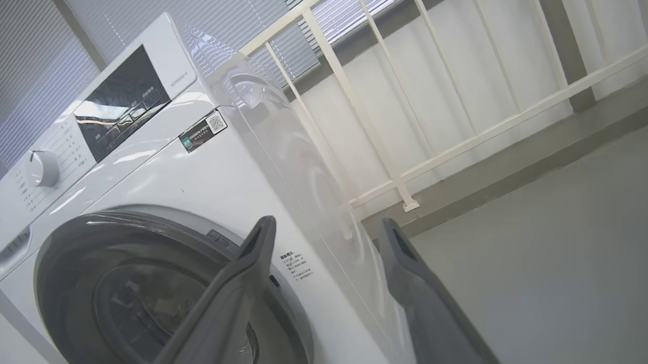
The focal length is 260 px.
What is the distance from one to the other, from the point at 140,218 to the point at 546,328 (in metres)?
0.777

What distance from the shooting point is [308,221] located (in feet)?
1.227

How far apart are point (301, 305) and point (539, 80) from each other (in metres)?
1.265

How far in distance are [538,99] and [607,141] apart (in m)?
0.280

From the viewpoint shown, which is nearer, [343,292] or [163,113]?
[163,113]

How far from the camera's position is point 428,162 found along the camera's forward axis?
43.06 inches

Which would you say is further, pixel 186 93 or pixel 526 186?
pixel 526 186

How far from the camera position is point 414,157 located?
1.157 m

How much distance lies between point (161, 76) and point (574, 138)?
4.339 ft

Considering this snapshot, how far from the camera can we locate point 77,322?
0.416 m

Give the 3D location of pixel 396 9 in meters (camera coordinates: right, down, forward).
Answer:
(0.272, -0.649, 0.980)

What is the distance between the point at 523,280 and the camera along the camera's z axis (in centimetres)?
67.1

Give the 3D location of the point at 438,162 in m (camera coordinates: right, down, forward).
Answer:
(0.471, -0.080, 1.093)

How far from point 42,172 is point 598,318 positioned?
99.4 centimetres

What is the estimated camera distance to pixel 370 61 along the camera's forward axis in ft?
3.452

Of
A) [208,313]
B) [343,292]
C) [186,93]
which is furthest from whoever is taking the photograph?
[343,292]

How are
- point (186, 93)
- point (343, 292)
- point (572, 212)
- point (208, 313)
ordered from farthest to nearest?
point (572, 212), point (343, 292), point (186, 93), point (208, 313)

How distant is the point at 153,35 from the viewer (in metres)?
0.302

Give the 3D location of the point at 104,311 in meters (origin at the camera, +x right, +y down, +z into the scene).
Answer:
(-0.379, 0.223, 0.433)

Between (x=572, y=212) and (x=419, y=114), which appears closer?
(x=572, y=212)

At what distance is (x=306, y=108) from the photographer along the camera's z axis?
41.43 inches

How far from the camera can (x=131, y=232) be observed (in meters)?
0.313

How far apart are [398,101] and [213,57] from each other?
877 mm
